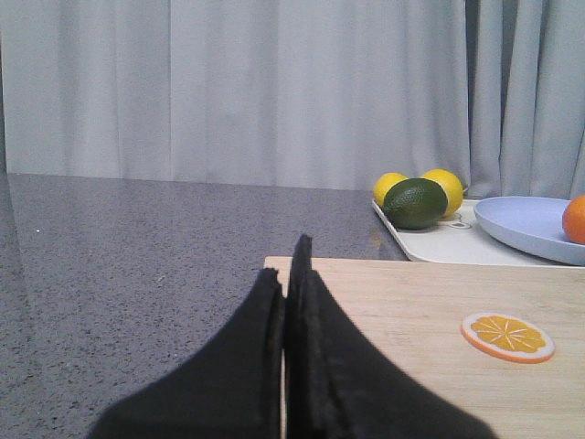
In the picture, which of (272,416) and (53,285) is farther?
(53,285)

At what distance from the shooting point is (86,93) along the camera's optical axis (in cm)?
74.7

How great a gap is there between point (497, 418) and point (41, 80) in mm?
786

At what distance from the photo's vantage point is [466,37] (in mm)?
726

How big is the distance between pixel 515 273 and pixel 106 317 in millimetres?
357

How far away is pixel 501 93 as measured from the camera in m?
0.773

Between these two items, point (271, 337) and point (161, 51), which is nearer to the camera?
point (271, 337)

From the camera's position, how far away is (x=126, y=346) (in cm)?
30.6

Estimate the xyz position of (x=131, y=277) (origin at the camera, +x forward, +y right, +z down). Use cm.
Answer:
(41.1, -14.8, 7.1)

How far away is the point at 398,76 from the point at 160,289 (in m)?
0.544

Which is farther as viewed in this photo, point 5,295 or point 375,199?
point 375,199

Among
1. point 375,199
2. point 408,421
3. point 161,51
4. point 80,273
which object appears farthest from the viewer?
point 161,51

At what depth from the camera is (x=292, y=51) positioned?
739 mm

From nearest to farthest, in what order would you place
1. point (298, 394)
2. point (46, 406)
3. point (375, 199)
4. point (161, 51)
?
point (298, 394) < point (46, 406) < point (375, 199) < point (161, 51)

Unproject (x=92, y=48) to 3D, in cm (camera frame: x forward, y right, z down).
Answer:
(72.8, -32.3, -24.2)

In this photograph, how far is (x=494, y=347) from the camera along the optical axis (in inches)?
11.42

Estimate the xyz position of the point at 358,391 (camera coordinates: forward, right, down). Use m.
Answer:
(0.066, 0.010, 0.028)

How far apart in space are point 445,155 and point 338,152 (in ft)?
0.610

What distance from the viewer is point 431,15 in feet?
2.364

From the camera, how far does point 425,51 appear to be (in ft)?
2.416

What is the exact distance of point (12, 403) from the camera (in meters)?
0.247

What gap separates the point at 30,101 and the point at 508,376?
0.786m

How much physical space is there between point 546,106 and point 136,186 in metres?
0.711
